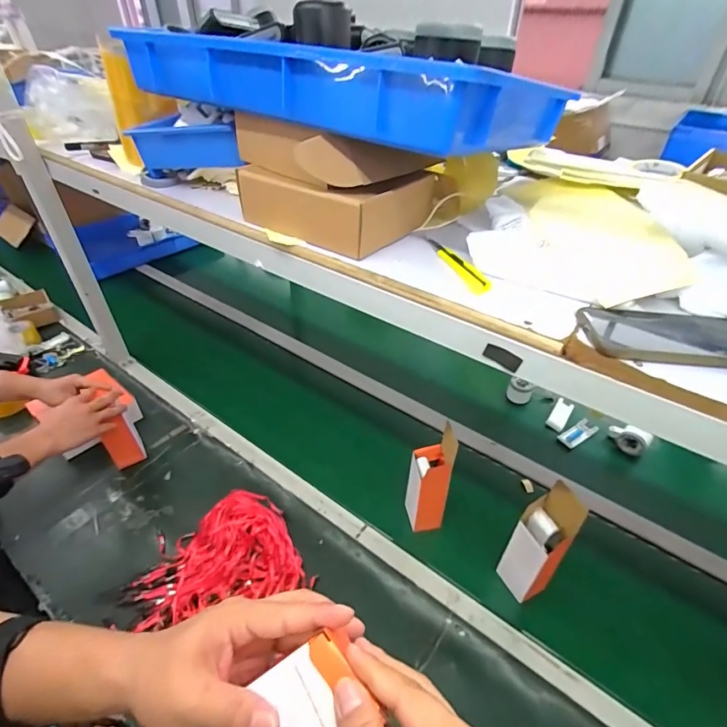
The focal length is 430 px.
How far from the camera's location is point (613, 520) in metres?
0.83

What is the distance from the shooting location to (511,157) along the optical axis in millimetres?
767

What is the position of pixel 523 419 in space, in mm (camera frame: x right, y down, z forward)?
(408, 144, 1086)

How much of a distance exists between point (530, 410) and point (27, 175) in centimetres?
126.5

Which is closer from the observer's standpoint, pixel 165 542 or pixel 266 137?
pixel 266 137

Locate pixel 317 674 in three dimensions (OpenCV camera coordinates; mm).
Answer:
(-29, 195, 266)

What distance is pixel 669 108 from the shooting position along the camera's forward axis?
6.504 feet

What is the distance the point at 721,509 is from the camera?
93.0cm

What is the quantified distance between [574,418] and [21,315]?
5.335 feet

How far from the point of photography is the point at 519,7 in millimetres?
2195

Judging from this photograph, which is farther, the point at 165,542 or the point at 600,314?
the point at 165,542

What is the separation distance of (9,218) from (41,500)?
149.9cm

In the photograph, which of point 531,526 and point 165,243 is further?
point 165,243

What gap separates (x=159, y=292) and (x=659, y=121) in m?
2.37

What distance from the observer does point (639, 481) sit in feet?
3.25

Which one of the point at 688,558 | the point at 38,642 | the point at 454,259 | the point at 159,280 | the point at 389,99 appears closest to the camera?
the point at 38,642

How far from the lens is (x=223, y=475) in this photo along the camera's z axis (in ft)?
2.98

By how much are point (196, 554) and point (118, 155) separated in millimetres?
768

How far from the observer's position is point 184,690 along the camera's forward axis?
267 mm

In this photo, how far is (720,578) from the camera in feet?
2.43

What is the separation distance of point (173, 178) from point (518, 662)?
969 millimetres

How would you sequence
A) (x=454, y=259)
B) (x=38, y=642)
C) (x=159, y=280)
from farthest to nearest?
(x=159, y=280) > (x=454, y=259) > (x=38, y=642)

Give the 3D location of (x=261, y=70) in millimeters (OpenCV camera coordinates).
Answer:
(-114, -330, 479)
